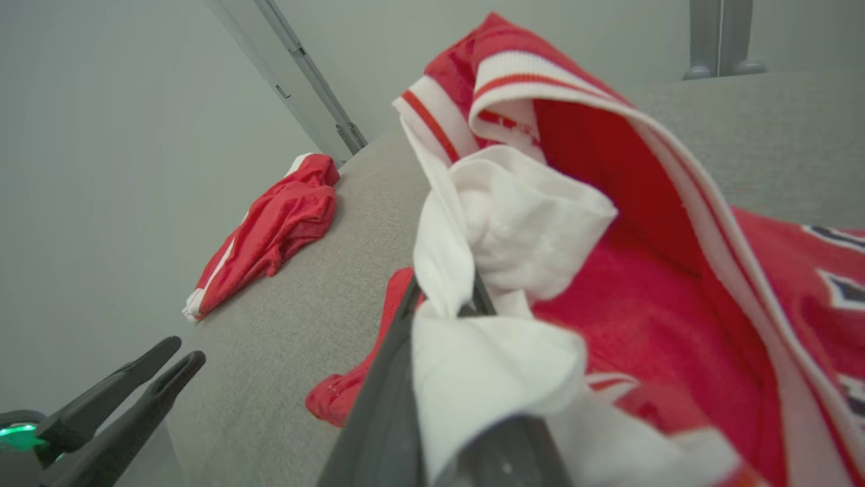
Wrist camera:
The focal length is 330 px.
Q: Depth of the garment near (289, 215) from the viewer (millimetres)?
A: About 350 mm
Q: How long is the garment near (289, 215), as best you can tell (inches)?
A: About 10.0 in
